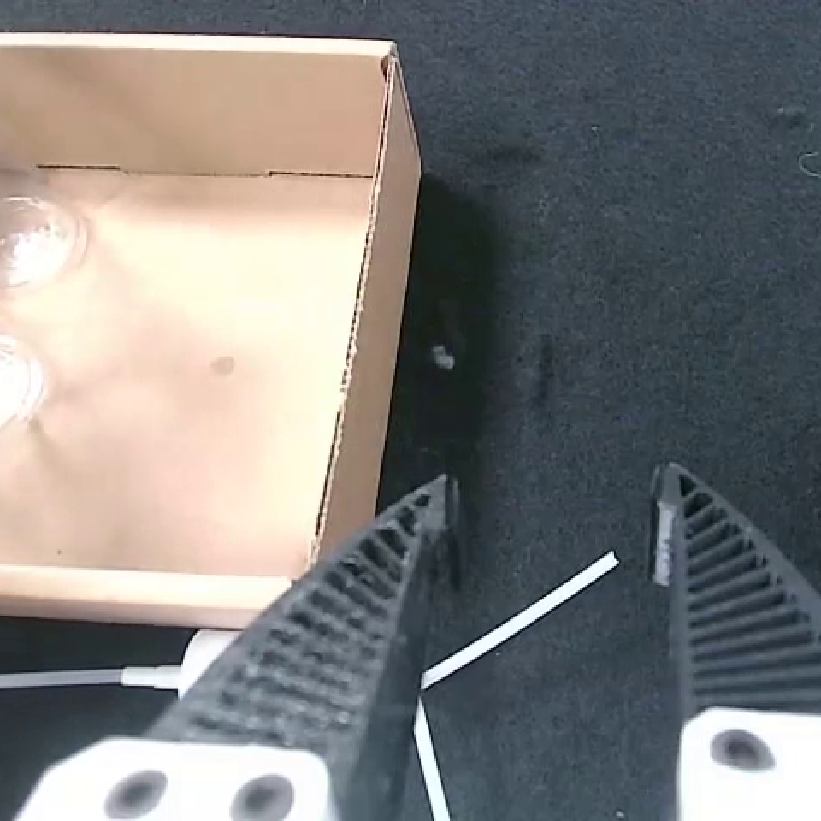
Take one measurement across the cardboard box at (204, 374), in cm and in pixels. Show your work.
Real size ≈ 15.1 cm
Opposite edges: (204, 38), (204, 625)
Apparent size = 625 − 38 = 587 px
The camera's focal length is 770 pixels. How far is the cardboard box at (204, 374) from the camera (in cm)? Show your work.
Distance from the camera = focal length × real size ÷ apparent size = 770 × 15.1 ÷ 587 = 19.8 cm
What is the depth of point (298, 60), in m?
0.207
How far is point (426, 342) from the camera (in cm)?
22.9
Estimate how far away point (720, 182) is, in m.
0.245
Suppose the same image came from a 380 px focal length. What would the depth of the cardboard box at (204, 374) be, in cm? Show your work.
Distance from the camera = focal length × real size ÷ apparent size = 380 × 15.1 ÷ 587 = 9.8 cm
